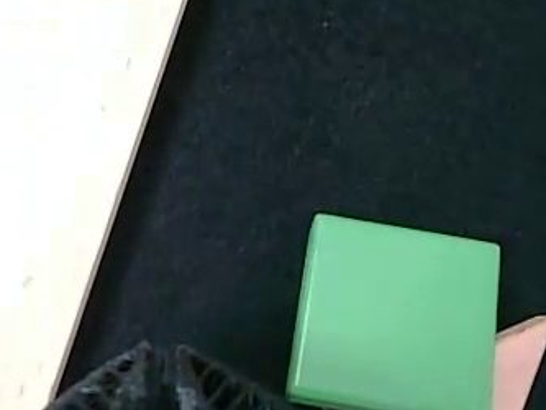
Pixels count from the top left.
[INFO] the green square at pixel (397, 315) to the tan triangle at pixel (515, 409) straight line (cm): 3.1
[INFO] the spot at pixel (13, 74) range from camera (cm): 13.9
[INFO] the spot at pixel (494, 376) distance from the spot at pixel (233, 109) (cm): 6.9
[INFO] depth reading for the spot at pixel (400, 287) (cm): 13.5
